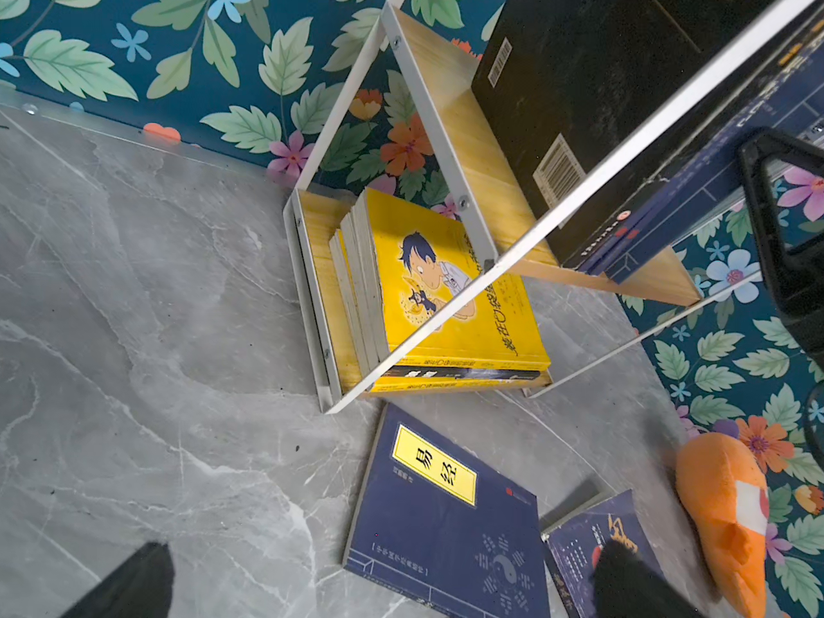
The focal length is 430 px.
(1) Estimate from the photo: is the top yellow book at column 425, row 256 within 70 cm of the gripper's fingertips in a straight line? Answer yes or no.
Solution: yes
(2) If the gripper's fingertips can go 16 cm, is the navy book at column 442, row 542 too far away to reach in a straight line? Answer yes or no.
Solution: yes
